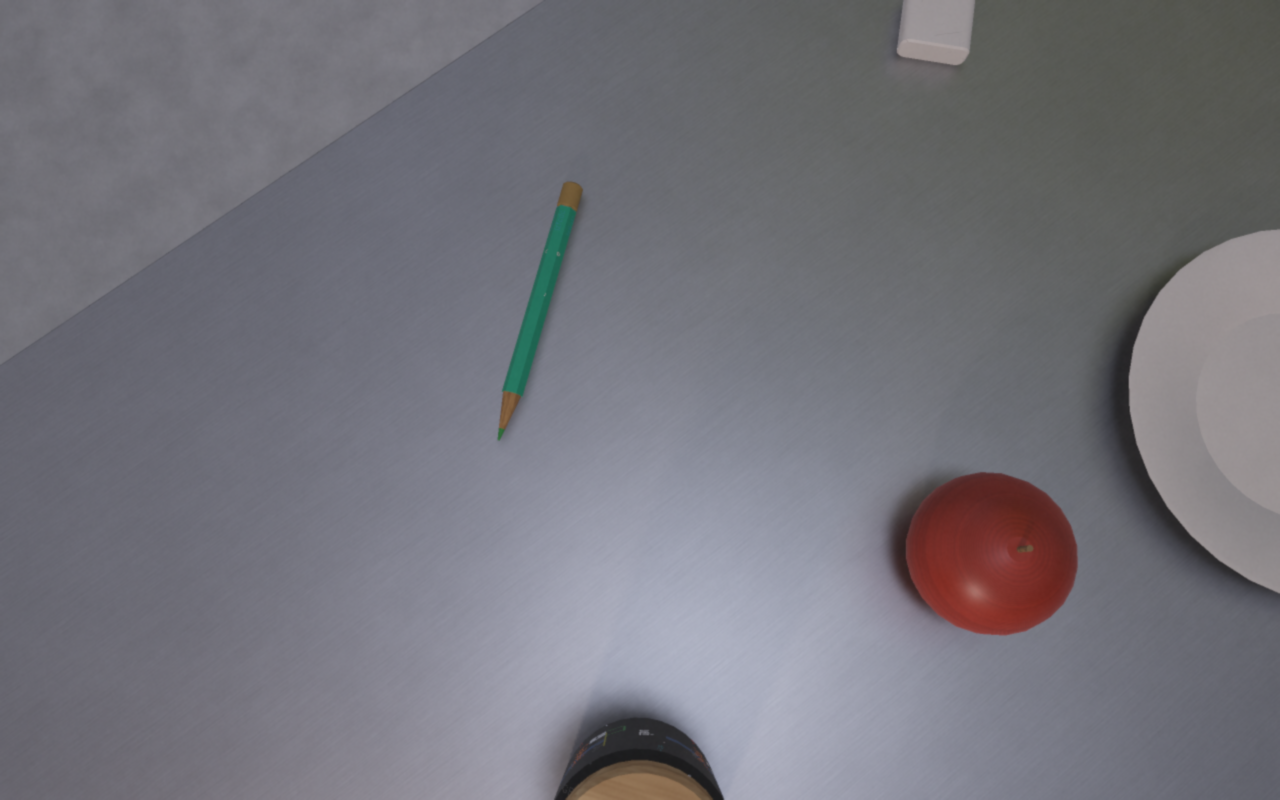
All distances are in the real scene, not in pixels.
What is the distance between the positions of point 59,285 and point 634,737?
44.62 inches

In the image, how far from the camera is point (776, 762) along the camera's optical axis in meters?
0.420

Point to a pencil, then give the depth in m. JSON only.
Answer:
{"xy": [539, 301], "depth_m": 0.454}

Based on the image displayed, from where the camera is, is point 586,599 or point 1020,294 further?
point 1020,294

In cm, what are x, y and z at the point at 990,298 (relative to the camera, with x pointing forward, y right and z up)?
(46.6, 17.9, 5.2)

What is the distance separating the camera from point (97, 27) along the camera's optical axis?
1.246 m

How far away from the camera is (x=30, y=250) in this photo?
3.869 feet

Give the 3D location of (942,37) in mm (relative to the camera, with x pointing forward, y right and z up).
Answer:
(479, 159, 190)

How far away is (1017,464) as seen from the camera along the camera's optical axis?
1.471 feet

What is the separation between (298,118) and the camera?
121.9 centimetres

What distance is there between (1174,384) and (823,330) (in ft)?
0.563

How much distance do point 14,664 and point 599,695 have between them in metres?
0.274

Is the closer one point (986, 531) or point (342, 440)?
point (986, 531)

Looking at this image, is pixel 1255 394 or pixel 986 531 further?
pixel 1255 394

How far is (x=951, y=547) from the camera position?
383mm

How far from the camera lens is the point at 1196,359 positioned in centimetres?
45.3

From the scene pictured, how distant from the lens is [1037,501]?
0.386 metres

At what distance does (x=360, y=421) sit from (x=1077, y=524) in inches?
13.95
